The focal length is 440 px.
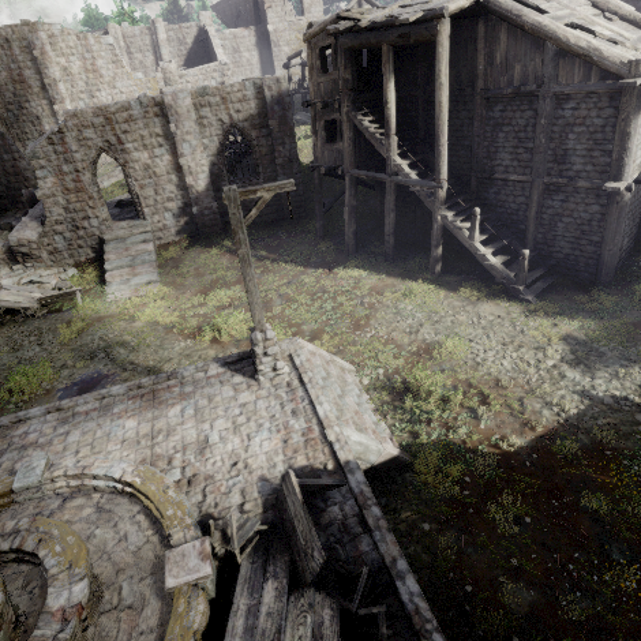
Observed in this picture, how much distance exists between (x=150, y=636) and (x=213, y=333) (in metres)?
10.7

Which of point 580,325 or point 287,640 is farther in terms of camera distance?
point 580,325

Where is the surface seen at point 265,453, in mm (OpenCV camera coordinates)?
(-1158, 2713, 9153)

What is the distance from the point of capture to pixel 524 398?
11.7 meters

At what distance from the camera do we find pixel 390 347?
14.2 metres

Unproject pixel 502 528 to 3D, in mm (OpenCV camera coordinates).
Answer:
(3537, 4030, 8920)

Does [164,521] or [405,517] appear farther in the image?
[405,517]

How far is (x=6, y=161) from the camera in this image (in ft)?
92.3

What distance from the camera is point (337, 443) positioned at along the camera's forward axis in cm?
902

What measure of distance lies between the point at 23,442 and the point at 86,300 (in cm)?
1084

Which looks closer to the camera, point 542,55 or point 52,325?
point 542,55

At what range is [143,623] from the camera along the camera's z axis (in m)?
6.19

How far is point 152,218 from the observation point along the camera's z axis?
23309 millimetres

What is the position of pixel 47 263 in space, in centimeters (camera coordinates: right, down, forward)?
(-1447, -303, 2244)

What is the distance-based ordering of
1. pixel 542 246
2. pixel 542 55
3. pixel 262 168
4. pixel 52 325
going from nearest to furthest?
pixel 542 55
pixel 542 246
pixel 52 325
pixel 262 168

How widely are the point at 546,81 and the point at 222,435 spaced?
1455cm

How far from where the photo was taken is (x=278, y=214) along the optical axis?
25355 mm

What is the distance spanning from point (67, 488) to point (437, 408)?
340 inches

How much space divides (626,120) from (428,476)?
11806 mm

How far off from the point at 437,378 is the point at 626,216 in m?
9.17

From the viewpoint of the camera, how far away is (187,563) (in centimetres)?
651

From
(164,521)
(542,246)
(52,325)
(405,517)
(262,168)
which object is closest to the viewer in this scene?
(164,521)

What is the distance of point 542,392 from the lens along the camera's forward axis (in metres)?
11.7
